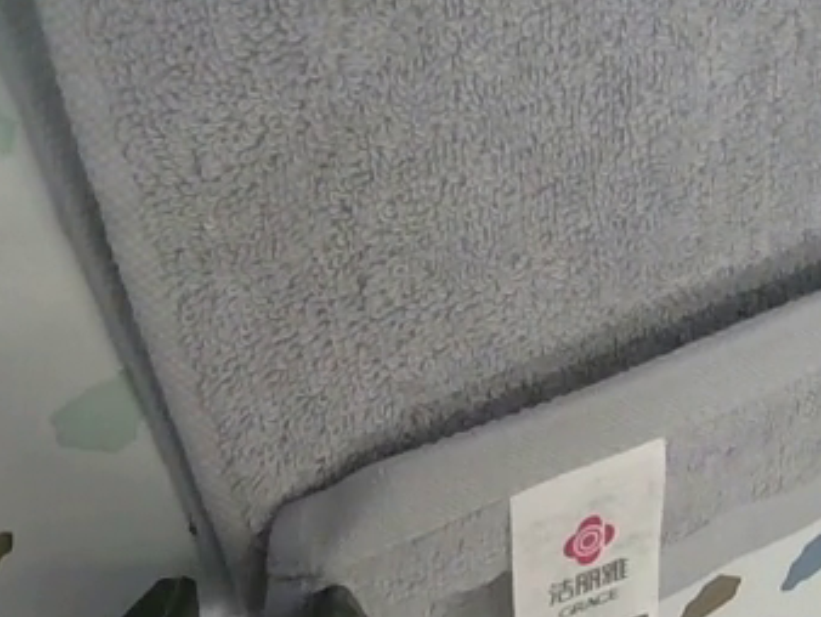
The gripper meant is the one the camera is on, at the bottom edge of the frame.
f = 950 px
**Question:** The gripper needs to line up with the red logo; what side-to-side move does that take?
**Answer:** 2.4 in to the right

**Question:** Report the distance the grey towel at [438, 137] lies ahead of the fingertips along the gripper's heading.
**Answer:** approx. 1.5 in

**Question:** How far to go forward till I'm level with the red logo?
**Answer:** approx. 0.9 in

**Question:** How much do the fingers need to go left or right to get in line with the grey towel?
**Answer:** 1.1 in to the right

